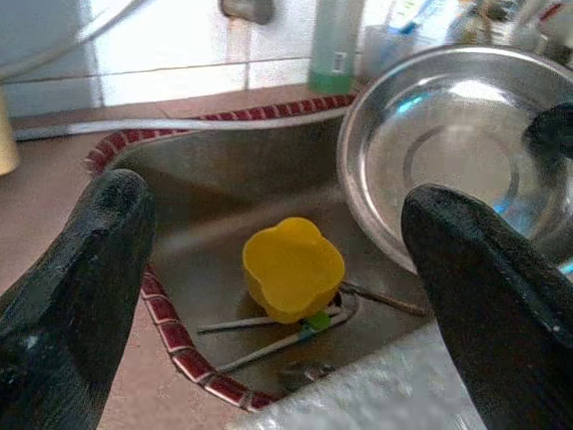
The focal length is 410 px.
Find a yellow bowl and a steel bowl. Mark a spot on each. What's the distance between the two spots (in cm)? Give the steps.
Yellow bowl: pixel (294, 269), depth ≈ 39.3 cm
Steel bowl: pixel (445, 119), depth ≈ 27.2 cm
Difference across the image ≈ 15.4 cm
Depth difference = 39.3 - 27.2 = 12.1 cm
Total distance = √(difference across the image² + depth difference²) = √(15.4² + 12.1²) = 19.6 cm
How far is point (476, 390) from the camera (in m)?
0.074
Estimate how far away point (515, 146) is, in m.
0.255
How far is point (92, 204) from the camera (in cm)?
8.3
